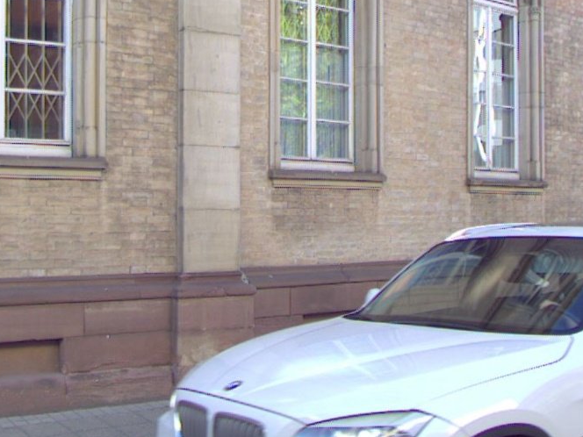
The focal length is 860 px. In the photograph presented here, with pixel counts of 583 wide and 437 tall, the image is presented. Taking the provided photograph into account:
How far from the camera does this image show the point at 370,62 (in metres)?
8.90

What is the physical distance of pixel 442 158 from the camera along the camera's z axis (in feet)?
31.7

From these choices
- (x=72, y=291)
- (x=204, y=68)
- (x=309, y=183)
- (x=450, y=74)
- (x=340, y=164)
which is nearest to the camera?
(x=72, y=291)

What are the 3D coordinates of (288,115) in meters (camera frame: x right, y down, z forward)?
(-0.05, -0.98, 8.59)

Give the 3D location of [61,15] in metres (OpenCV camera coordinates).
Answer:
(-1.79, -1.52, 6.53)

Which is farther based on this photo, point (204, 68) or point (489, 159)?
point (489, 159)

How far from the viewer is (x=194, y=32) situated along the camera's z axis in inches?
270

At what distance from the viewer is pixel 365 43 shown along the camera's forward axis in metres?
8.85

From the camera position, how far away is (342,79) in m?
8.91

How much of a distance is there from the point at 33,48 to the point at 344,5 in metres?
3.18

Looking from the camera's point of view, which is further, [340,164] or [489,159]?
[489,159]

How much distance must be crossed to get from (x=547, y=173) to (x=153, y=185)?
6178 mm

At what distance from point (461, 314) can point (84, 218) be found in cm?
313

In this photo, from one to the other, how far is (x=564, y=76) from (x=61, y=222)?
742 centimetres

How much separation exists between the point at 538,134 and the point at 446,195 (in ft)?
6.44

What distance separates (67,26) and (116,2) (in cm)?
44

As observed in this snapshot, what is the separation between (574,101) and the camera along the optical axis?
11.7 metres

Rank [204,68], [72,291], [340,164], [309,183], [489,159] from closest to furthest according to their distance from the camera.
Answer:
[72,291]
[204,68]
[309,183]
[340,164]
[489,159]

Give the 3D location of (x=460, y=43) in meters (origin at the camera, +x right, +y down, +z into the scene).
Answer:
(1.88, -1.90, 10.05)

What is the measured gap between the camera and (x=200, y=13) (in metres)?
6.89

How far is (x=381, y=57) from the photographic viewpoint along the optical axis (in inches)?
353

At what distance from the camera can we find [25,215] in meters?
6.20
